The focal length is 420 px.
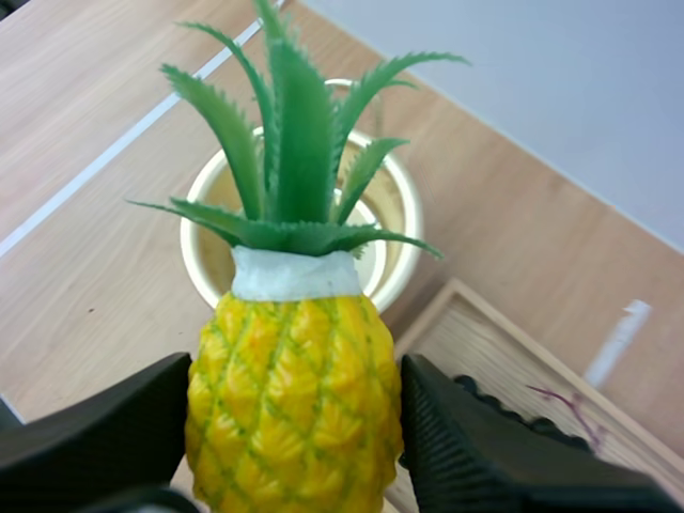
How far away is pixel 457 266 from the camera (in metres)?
0.348

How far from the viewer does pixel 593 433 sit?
0.296 metres

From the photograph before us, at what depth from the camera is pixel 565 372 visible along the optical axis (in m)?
0.295

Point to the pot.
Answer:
[398, 229]

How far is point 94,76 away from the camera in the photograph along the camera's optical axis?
0.421 metres

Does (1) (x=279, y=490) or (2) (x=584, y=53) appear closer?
(1) (x=279, y=490)

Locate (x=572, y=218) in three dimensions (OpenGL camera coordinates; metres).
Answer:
(0.196, 0.036, -0.357)

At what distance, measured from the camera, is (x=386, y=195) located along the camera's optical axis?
29.5 centimetres

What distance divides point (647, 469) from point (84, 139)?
21.39 inches

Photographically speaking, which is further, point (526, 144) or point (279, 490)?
point (526, 144)

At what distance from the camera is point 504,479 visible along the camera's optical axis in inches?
2.23

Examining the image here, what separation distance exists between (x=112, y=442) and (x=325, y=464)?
42 mm

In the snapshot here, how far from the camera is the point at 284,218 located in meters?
0.095

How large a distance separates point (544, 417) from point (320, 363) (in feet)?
0.908

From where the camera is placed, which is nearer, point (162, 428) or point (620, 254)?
point (162, 428)

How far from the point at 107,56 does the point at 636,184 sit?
0.511 m

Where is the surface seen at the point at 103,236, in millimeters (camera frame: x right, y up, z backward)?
(-214, 20, -365)

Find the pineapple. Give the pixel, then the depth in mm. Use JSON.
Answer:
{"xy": [296, 390], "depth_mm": 86}

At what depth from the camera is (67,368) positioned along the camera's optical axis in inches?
13.01
